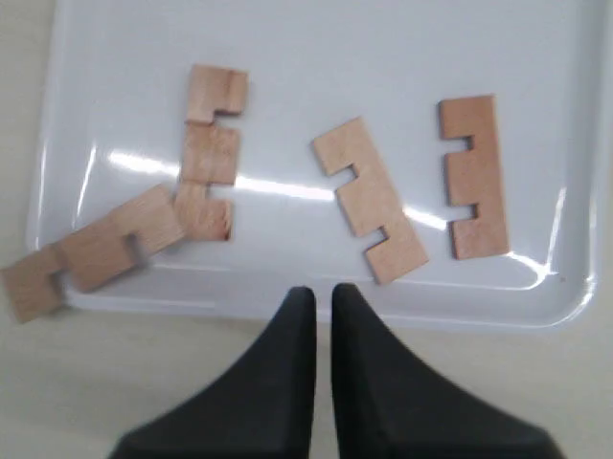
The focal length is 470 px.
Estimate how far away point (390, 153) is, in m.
0.23
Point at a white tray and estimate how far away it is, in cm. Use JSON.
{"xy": [327, 62], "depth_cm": 23.0}
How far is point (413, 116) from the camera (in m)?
0.23
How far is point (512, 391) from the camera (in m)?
0.23
